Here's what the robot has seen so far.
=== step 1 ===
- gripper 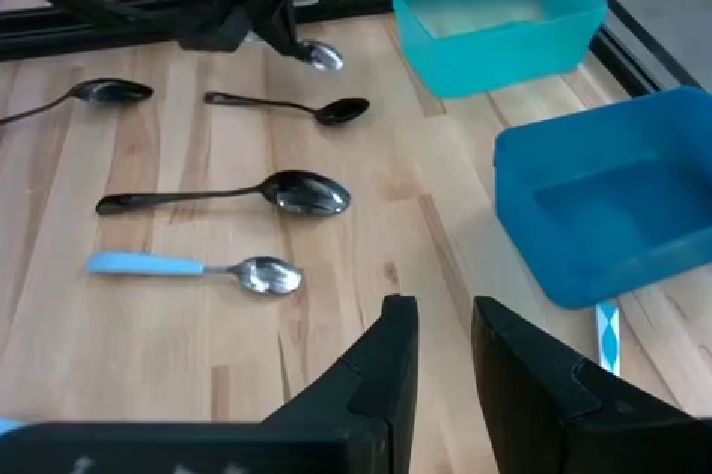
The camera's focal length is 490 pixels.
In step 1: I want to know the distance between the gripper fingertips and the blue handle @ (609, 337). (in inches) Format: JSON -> {"estimate_in": 9.2}
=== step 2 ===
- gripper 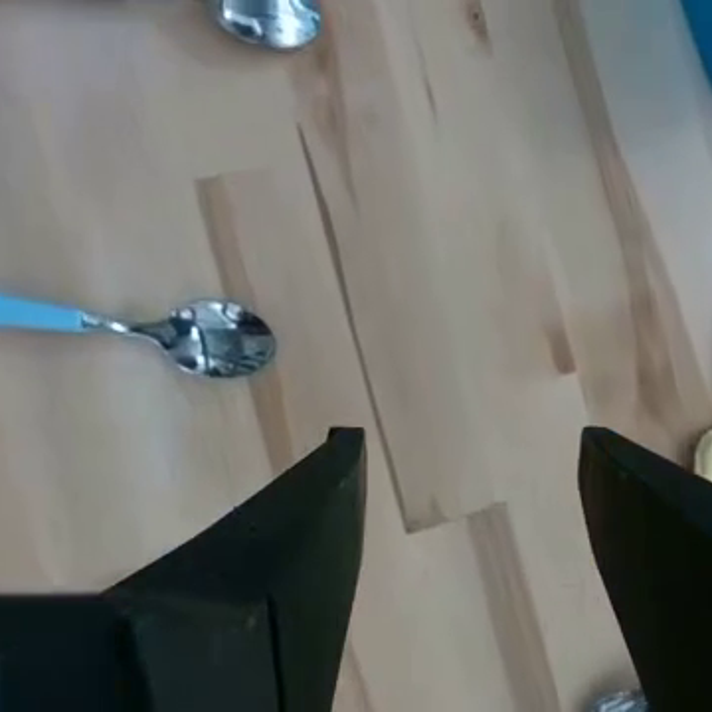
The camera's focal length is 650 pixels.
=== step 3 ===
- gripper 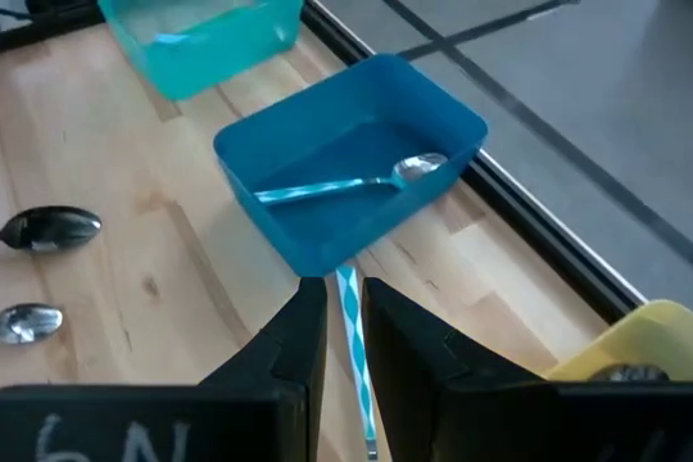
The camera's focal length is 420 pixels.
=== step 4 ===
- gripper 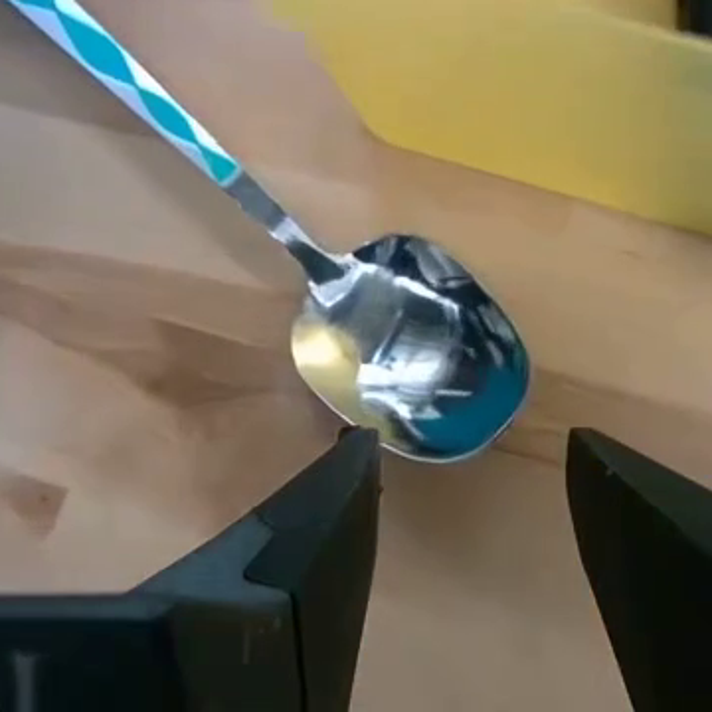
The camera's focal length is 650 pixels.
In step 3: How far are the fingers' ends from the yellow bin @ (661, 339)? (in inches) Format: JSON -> {"estimate_in": 9.6}
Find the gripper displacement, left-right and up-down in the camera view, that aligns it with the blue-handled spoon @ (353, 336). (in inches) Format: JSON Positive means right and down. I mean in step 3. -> {"right_in": 0.7, "down_in": 4.5}
